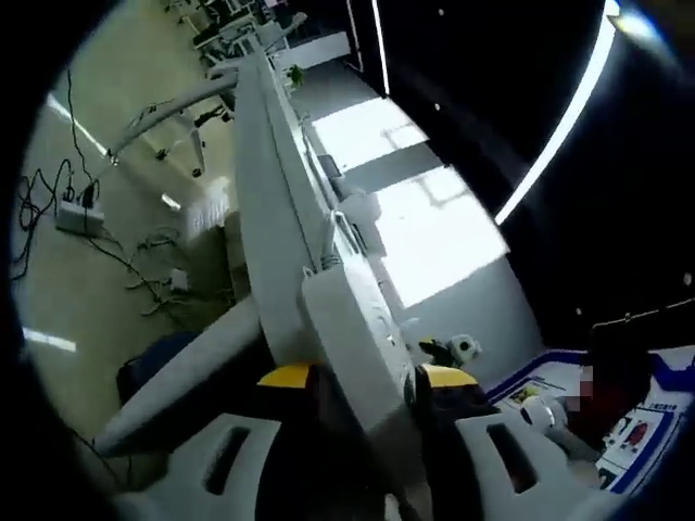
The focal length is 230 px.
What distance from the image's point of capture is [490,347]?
2.378 m

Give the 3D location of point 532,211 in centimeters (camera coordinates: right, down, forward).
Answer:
(204.8, -60.1, 216.8)

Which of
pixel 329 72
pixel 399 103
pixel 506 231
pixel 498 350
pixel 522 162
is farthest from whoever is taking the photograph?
pixel 329 72

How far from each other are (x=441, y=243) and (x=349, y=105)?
342.0 centimetres

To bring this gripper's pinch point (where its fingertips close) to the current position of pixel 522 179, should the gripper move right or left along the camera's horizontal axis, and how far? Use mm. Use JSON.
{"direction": "right", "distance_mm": 1816}

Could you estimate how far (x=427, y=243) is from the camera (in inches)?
110.20

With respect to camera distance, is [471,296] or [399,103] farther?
[399,103]

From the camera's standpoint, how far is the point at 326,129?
12.226 ft

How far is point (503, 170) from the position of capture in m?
2.267

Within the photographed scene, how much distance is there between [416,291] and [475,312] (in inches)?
31.19

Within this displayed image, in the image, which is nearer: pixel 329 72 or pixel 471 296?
pixel 471 296

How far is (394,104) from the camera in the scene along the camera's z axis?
3.760 m

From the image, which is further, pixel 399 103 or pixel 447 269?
pixel 399 103

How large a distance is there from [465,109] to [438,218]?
1573 mm

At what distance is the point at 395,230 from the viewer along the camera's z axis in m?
2.912

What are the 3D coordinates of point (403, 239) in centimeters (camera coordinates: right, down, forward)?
(50.2, -27.0, 286.2)

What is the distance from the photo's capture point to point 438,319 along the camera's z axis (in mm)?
2524

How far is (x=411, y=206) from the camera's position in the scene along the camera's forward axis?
117.40 inches

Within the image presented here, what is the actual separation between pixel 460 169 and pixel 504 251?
1396mm

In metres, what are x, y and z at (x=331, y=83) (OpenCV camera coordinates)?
(-0.782, -4.317, 4.271)

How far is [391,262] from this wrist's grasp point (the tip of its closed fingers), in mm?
2697

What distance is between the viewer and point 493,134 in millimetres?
2082

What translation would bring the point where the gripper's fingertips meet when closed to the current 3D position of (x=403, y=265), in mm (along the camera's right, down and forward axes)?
(486, 8, 2641)

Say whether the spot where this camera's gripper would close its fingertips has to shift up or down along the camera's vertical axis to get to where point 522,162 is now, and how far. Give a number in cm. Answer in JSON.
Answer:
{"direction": "up", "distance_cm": 113.5}

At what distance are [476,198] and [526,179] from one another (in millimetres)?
970

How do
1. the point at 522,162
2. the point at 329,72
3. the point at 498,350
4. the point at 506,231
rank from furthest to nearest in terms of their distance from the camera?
the point at 329,72 → the point at 506,231 → the point at 498,350 → the point at 522,162

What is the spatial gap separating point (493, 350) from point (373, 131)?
152.58 inches
